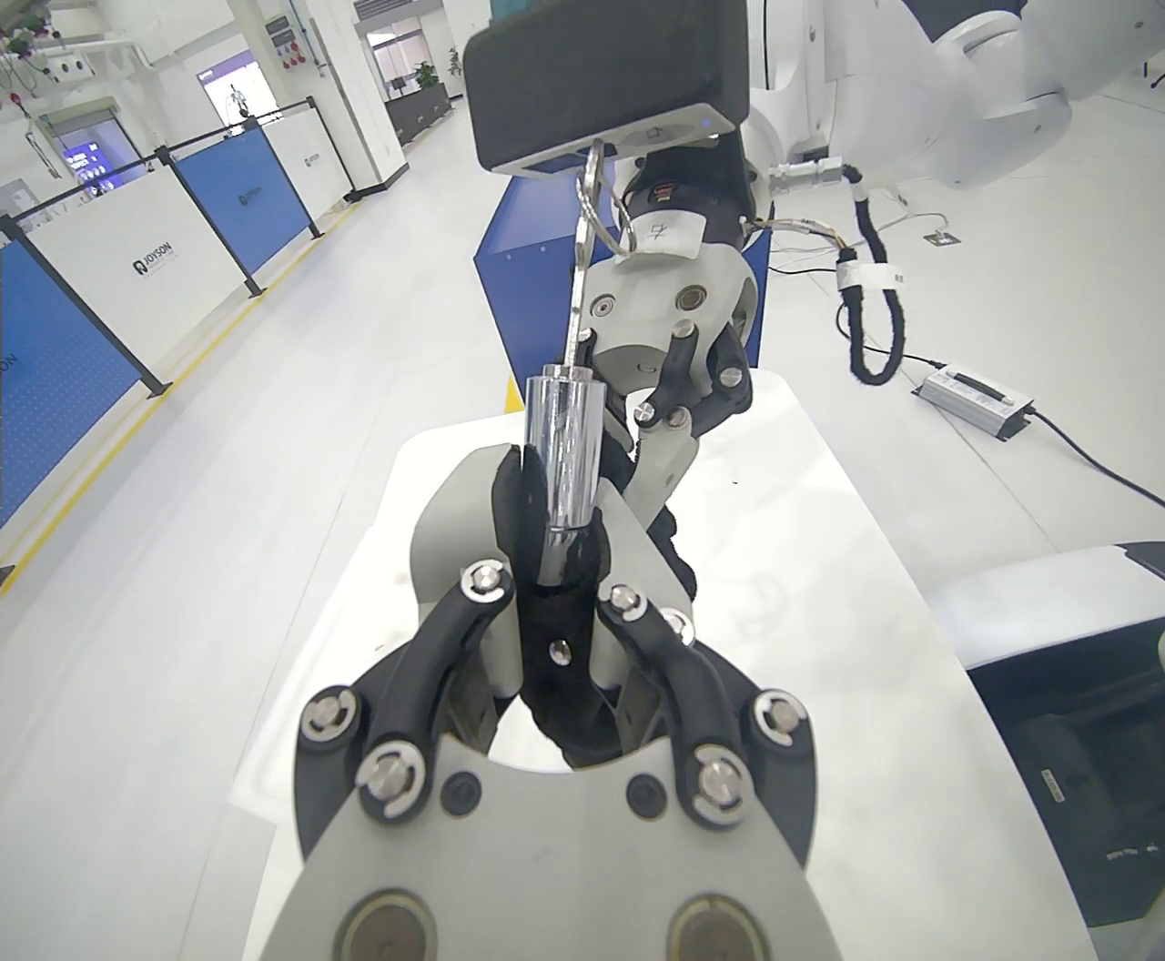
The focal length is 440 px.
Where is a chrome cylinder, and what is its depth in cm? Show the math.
Pixel: (564, 401)
Edge pixels: (560, 583), (566, 366)
Size in the image = √((566 − 560)² + (583 − 366)²) = 217 px
Real size ≈ 5.3 cm
Distance = focal length × real size / size in the image = 440 × 5.3 / 217 = 10.7 cm
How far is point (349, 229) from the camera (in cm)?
449.5
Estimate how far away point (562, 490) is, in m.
0.107
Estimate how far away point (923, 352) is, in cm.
146.0
